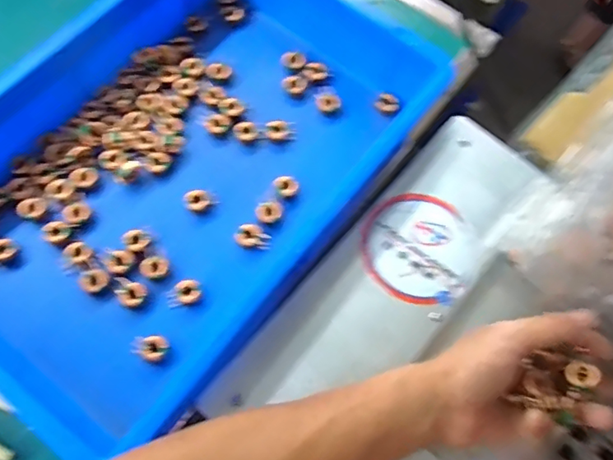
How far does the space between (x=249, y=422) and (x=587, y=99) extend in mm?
442

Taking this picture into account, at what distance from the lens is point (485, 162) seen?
0.497m

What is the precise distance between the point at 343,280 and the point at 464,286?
100 mm

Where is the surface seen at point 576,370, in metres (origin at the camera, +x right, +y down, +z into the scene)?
(0.192, 0.100, 0.387)

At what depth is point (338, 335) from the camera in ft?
1.394

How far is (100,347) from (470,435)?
293 mm

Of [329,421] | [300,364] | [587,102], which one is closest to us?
[329,421]

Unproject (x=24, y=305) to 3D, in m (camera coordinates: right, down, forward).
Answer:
(-0.233, 0.062, 0.450)

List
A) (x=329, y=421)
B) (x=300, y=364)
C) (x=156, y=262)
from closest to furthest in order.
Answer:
(x=329, y=421) → (x=300, y=364) → (x=156, y=262)

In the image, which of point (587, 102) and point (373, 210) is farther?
point (587, 102)

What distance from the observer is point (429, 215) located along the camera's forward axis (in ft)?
1.545

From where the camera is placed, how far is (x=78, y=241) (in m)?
0.464

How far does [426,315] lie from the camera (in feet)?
1.437

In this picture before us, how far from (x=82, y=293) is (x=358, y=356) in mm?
232

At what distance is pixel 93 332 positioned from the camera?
447 millimetres

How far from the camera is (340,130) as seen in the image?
1.751ft

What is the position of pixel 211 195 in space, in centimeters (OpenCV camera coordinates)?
(-8.6, -3.2, 49.3)

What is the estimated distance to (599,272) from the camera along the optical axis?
0.390m

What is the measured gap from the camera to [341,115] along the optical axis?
0.539 meters

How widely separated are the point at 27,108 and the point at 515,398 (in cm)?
45.7

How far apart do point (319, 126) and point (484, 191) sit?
16.8 cm

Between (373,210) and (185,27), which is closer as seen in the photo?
(373,210)
